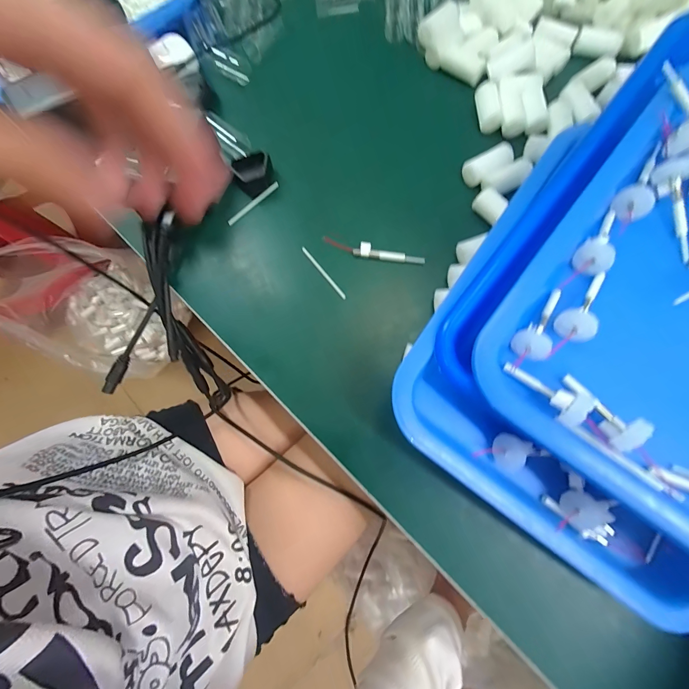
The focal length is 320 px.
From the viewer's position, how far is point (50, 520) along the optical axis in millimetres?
243

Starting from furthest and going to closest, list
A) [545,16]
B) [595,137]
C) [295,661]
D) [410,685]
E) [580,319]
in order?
1. [295,661]
2. [545,16]
3. [410,685]
4. [595,137]
5. [580,319]

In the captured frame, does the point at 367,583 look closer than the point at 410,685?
No

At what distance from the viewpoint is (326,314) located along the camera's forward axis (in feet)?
1.246

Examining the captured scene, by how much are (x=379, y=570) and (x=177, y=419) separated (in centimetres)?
43.0

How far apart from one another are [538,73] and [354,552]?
73.0 centimetres

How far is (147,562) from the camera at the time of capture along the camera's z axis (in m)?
0.287

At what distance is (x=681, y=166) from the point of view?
0.205m

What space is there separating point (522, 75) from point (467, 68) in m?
0.054

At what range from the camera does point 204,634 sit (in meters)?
0.309

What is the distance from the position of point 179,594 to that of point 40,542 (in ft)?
0.400

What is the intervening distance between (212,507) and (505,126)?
18.80 inches

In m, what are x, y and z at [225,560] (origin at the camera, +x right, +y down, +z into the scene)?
(-0.125, 0.226, 0.336)

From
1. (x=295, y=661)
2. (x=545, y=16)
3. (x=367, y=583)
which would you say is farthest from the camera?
(x=295, y=661)

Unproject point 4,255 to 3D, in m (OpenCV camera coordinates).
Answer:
(-0.672, -0.175, 0.633)

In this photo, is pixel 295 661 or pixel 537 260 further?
pixel 295 661

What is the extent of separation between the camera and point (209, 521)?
13.13 inches

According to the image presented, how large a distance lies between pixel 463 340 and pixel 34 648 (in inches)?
11.30

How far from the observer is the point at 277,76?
38.1 cm

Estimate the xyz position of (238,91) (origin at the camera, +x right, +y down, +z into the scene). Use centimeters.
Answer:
(-12.5, -29.6, 37.5)

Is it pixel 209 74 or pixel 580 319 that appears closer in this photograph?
pixel 580 319

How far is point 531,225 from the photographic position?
20.5 cm

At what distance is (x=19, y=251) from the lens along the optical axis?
65.3cm
